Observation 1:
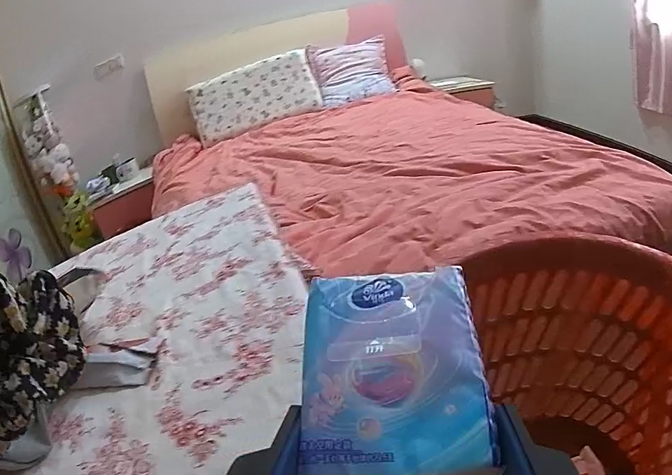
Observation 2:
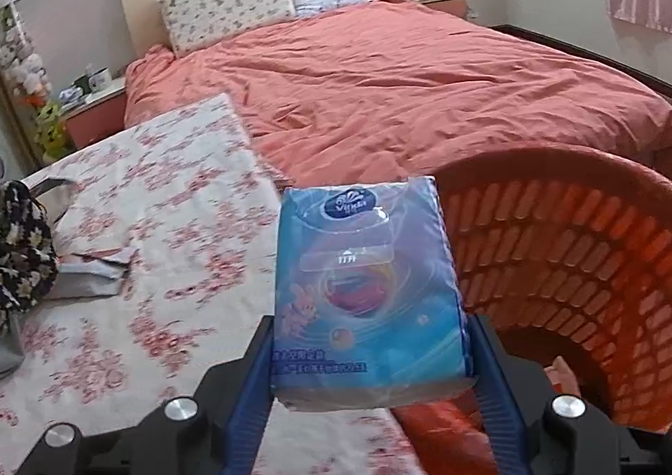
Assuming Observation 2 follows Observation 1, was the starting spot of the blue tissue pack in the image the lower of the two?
yes

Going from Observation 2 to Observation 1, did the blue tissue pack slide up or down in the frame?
down

